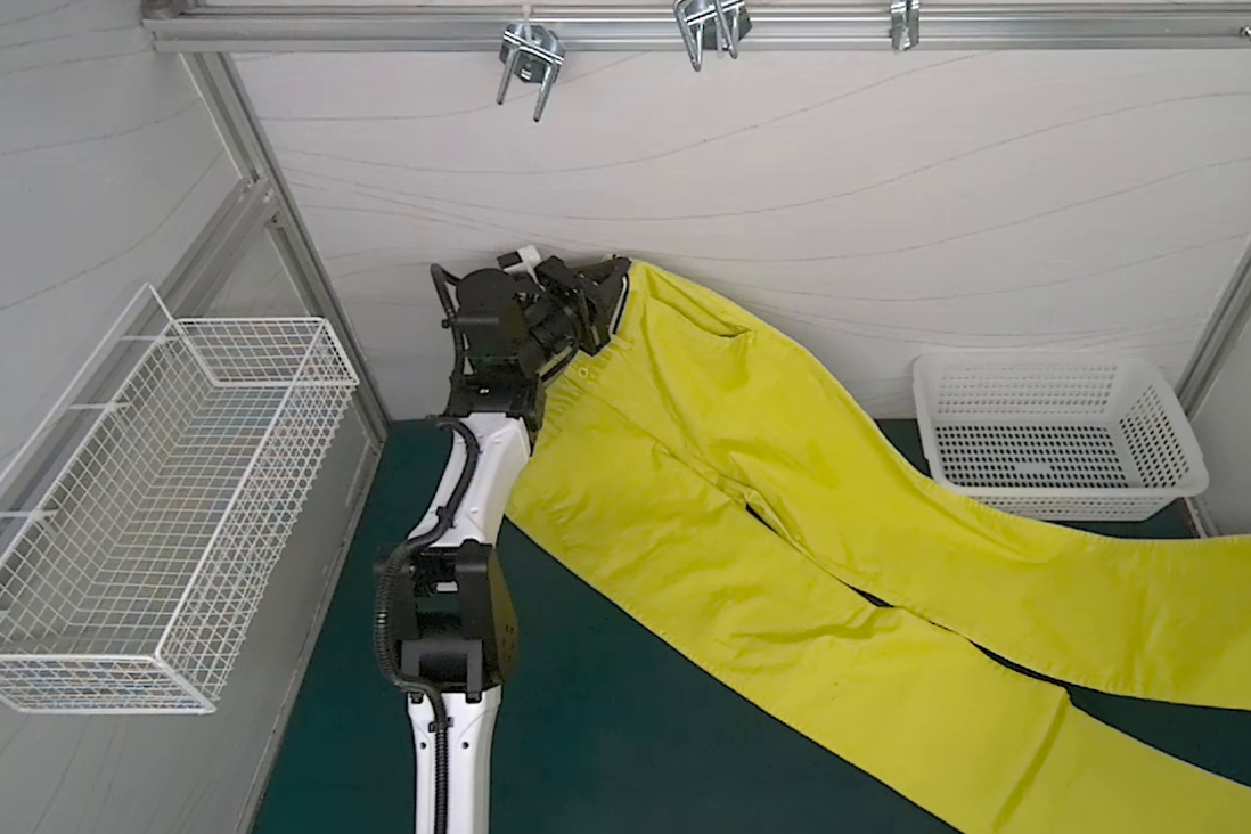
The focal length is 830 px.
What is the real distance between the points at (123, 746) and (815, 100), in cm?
92.2
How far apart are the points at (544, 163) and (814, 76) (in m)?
0.32
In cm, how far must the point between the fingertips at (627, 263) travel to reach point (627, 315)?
5.7
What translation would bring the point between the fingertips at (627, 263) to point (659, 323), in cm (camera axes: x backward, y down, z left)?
-1.3, 6.5, -3.5
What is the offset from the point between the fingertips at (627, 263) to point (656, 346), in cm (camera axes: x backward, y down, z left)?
-2.7, 9.0, -3.1
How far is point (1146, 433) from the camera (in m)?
1.16
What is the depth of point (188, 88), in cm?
84.9
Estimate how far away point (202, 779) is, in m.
0.86
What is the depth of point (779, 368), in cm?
100.7
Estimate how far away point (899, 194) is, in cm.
98.8
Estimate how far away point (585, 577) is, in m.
1.06
